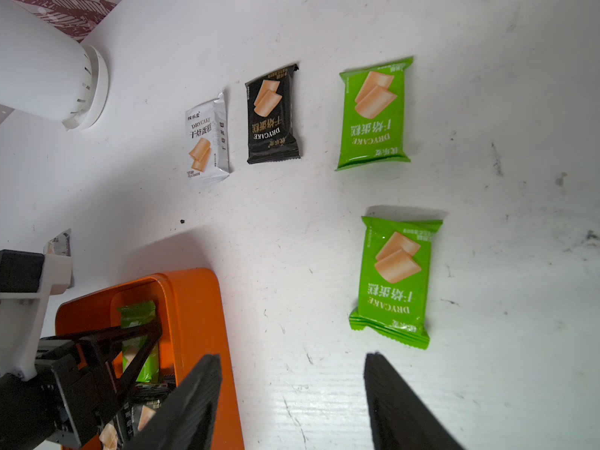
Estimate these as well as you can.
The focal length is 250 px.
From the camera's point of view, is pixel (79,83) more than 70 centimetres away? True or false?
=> False.
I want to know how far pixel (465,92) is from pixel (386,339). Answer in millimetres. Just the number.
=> 174
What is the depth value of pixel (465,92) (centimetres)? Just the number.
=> 18.1
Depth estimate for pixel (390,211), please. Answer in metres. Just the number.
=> 0.195
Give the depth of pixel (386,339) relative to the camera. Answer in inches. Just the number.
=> 7.5
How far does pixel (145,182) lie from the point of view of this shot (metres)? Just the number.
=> 0.309
